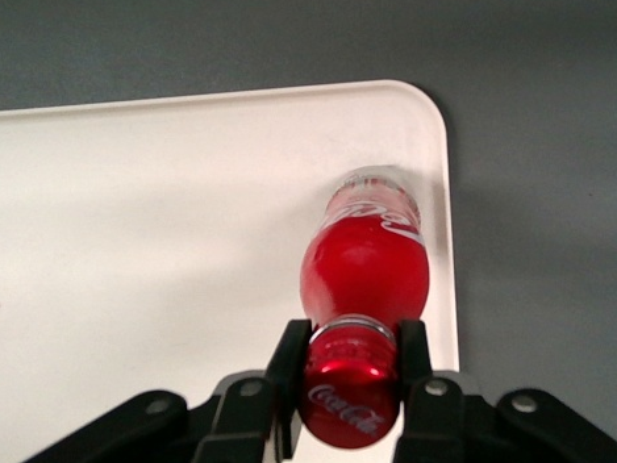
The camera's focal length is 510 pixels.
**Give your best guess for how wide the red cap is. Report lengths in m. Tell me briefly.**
About 0.022 metres, judging by the image.

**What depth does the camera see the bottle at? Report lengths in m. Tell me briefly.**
0.164 metres.

